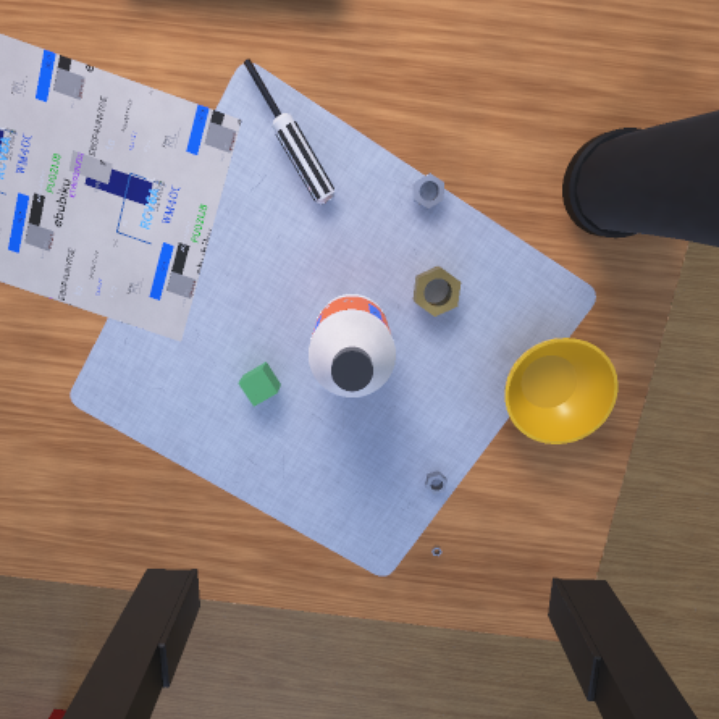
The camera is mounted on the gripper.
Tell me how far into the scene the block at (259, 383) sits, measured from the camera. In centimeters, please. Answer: 53.4cm
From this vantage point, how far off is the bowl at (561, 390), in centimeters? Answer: 56.4cm
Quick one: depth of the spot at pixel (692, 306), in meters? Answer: 1.261m
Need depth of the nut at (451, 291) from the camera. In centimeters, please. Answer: 52.5cm
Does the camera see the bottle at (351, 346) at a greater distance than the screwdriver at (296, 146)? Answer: no
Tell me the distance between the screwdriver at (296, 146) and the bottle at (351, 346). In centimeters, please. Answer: 19.1cm
